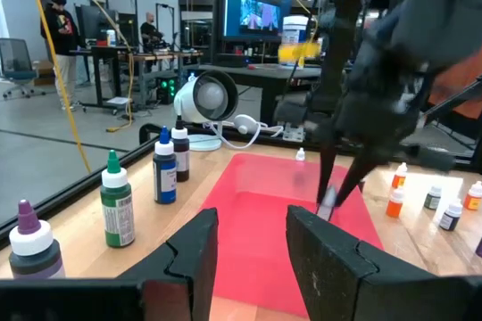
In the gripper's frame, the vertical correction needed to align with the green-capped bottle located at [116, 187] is 8 cm down.
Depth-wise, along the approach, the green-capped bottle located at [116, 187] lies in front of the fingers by 19 cm.
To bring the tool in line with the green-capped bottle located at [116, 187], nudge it left.
